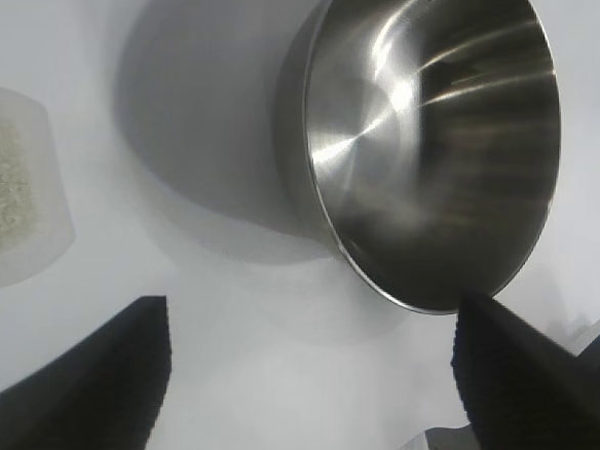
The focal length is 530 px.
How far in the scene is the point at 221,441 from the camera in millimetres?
322

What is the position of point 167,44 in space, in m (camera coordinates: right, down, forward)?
(-0.070, -0.096, 0.282)

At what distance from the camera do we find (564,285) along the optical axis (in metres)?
0.514

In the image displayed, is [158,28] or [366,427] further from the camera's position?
[366,427]

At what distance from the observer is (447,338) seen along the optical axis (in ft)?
1.397

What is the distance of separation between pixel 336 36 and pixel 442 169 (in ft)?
0.369

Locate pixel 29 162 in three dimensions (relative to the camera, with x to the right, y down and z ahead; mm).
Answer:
(-126, -29, 253)

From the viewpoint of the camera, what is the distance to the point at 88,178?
0.266 metres

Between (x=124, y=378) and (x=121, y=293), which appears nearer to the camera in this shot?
(x=124, y=378)

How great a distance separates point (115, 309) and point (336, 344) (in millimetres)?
151

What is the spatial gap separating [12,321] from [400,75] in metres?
0.254

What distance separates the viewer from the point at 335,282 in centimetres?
35.8

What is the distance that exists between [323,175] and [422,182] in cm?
7.1

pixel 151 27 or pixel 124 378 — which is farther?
pixel 151 27

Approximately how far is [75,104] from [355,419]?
0.896ft

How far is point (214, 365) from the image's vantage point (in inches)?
12.38

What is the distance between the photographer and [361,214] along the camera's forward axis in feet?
1.092

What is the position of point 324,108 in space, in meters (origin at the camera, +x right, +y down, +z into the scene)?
(0.015, -0.070, 0.317)

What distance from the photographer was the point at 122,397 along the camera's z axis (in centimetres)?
9.9

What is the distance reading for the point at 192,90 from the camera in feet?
0.961

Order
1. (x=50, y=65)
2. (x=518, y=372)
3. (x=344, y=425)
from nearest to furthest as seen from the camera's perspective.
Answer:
(x=518, y=372)
(x=50, y=65)
(x=344, y=425)

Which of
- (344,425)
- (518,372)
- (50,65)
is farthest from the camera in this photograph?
(344,425)

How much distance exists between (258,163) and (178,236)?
65 millimetres
